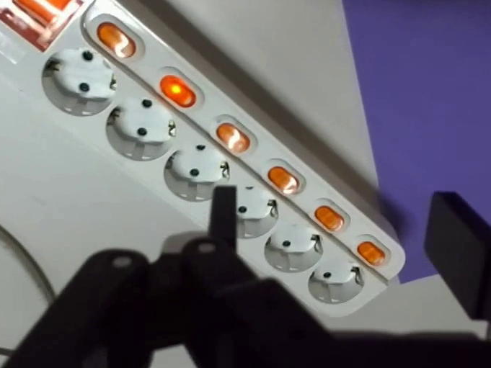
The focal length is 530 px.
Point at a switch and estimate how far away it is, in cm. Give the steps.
Location: (178, 90)
Endpoints: (162, 77), (192, 106)
Size in the image = √((192 − 162)² + (106 − 77)²) = 42 px
Actual size ≈ 2.2 cm
Distance from the camera = focal length × actual size ÷ size in the image = 530 × 2.2 ÷ 42 = 27.8 cm
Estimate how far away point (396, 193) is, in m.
0.374
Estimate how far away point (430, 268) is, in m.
0.410
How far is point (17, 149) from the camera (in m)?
0.344
